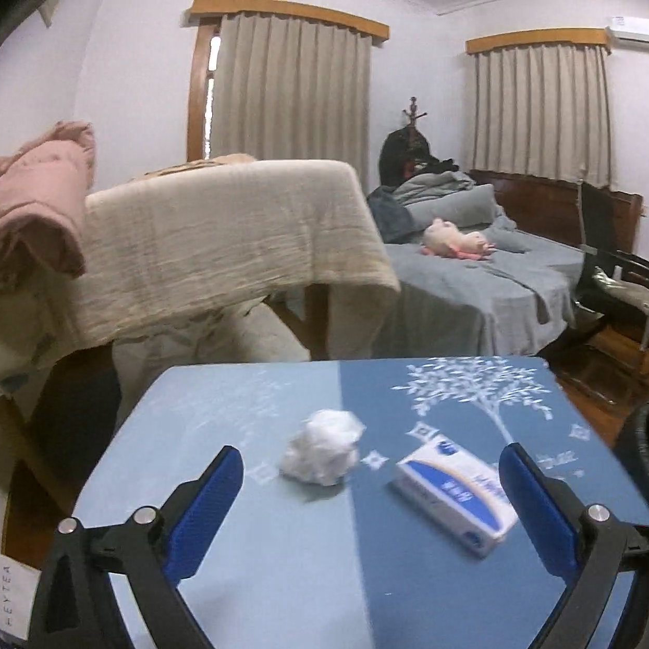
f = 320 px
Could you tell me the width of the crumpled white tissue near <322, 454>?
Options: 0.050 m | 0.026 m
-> 0.050 m
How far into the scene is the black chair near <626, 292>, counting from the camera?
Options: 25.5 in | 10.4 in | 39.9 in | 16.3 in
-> 39.9 in
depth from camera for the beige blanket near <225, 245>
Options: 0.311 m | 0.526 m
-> 0.526 m
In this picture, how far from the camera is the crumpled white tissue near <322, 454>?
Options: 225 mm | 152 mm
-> 225 mm
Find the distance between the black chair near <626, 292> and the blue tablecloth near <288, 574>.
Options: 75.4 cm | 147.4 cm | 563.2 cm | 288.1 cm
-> 147.4 cm
